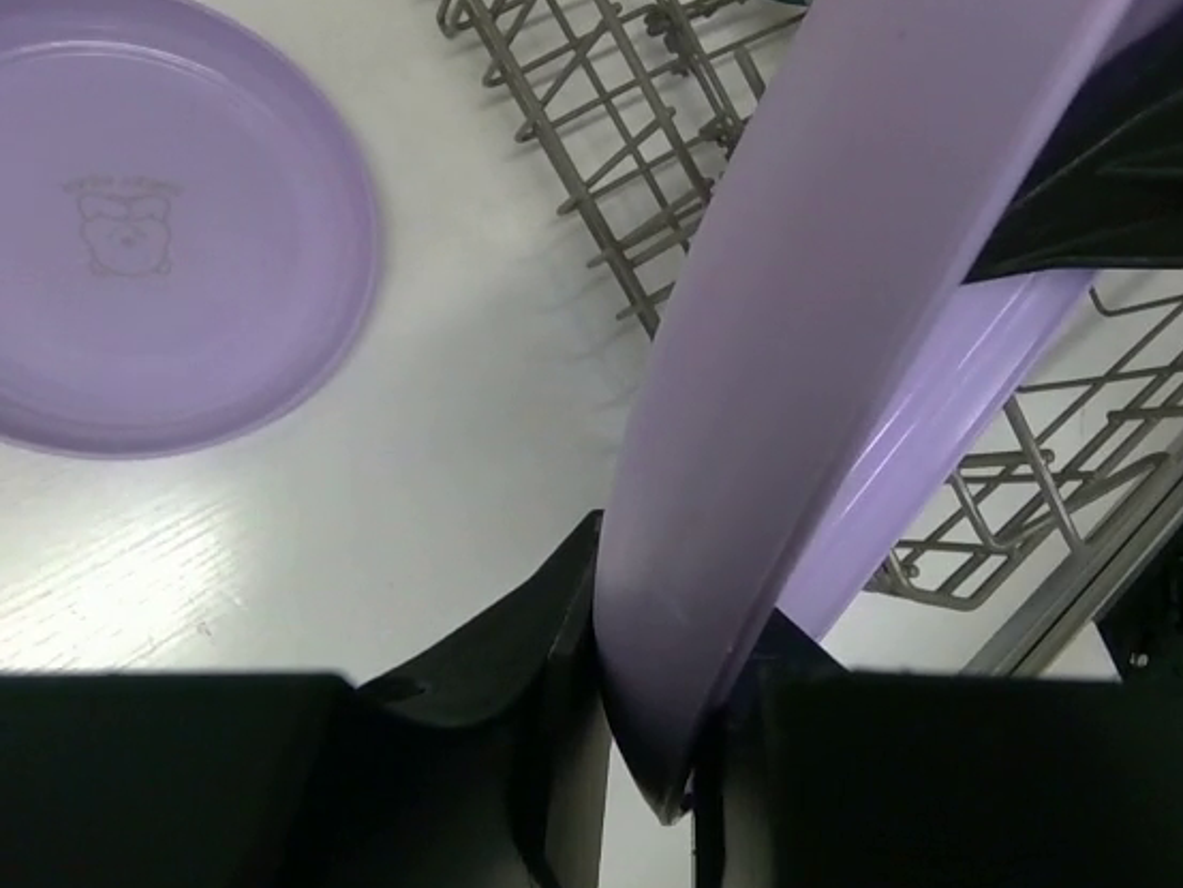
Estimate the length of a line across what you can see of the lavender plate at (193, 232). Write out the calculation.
Real size ≈ 18.8 cm
Edges: (189, 3), (189, 448)
Size in pixels = 448 - 3 = 445 px
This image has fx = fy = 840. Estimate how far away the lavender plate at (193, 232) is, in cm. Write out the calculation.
Distance = focal length * real size / size in pixels = 840 * 18.8 / 445 = 35.5 cm
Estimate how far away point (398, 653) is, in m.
0.395
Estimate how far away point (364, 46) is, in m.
0.406
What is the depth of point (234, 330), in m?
0.364
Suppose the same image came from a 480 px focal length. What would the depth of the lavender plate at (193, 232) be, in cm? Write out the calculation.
Distance = focal length * real size / size in pixels = 480 * 18.8 / 445 = 20.3 cm
